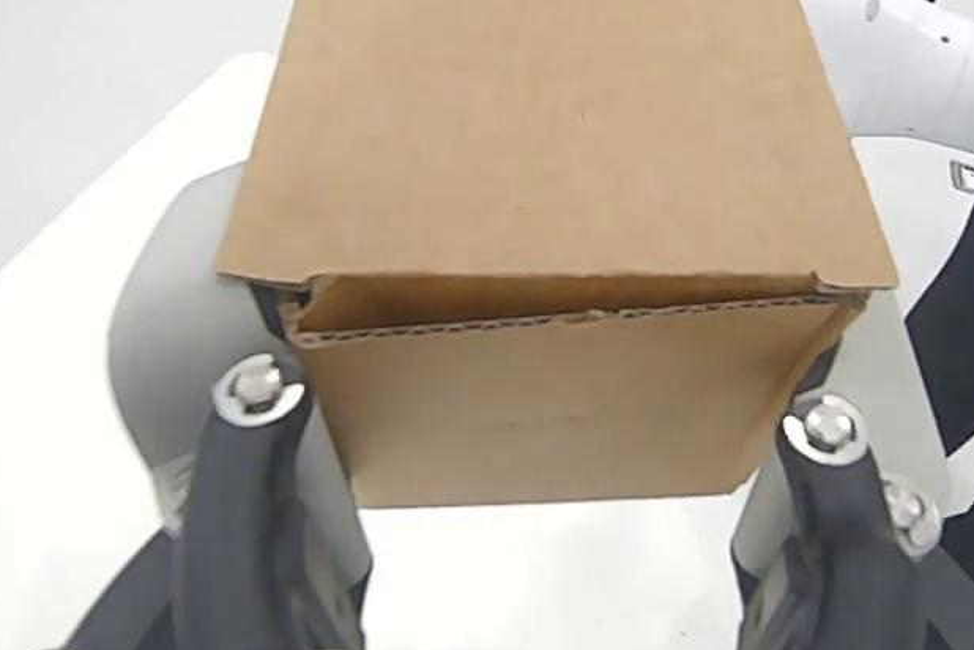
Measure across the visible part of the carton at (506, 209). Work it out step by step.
True size: about 8.1 cm
Opposite edges: (232, 207), (875, 212)
Size in pixels = sqrt((875 - 232)^2 + (212 - 207)^2) = 643 px
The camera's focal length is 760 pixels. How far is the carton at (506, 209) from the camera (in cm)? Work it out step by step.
Depth = focal length * true size / size in pixels = 760 * 8.1 / 643 = 9.6 cm
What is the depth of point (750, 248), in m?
0.091
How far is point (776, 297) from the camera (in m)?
0.095
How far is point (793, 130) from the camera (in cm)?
10.2
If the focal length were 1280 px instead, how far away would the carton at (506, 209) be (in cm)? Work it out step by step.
Depth = focal length * true size / size in pixels = 1280 * 8.1 / 643 = 16.1 cm
